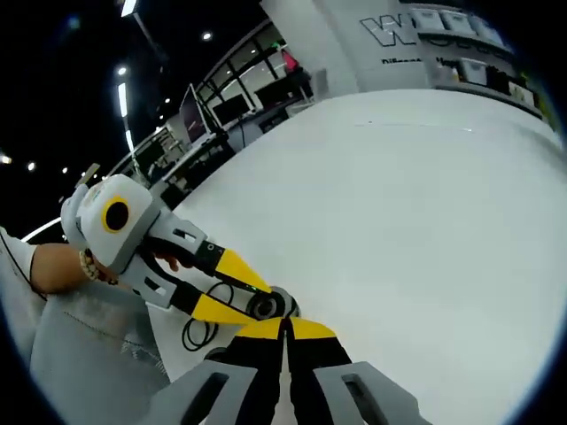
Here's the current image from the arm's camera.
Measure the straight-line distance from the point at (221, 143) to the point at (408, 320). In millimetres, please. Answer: 843
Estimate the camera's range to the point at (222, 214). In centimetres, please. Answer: 32.7
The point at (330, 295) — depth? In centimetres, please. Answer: 14.0
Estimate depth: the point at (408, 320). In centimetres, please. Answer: 9.6
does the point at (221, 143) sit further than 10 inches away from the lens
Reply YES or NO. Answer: YES
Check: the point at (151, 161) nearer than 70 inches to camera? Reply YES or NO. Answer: NO
